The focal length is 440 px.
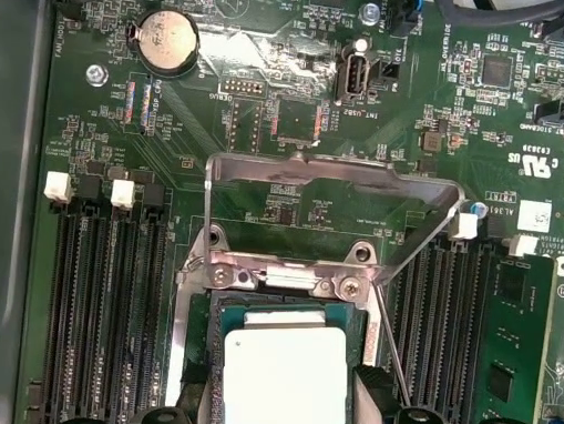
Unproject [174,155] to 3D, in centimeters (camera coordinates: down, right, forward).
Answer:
(-2.0, -3.9, 15.6)

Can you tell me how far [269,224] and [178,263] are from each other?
0.04 metres

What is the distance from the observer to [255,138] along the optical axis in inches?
6.29

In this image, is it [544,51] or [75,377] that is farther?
[544,51]

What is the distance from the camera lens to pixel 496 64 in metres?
0.17

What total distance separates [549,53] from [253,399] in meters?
0.17

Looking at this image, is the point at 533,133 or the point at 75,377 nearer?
the point at 75,377

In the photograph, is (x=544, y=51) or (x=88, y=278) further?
(x=544, y=51)

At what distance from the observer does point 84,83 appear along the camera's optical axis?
0.15m

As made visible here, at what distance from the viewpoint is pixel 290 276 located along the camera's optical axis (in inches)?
6.08

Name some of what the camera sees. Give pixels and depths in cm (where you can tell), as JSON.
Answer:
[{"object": "green motherboard", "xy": [293, 73], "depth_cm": 16.1}, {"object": "black socket", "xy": [216, 371], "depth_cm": 15.3}, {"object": "metal load plate", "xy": [331, 178]}, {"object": "chip", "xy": [287, 385], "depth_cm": 15.3}]

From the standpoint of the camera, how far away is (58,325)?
0.493ft

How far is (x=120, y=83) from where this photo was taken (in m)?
0.15

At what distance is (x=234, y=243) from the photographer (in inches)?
6.29

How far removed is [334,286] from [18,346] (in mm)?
115

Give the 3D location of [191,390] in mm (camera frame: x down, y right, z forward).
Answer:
(53, -27, 129)

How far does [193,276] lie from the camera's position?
0.16 m

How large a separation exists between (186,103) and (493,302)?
5.24 inches
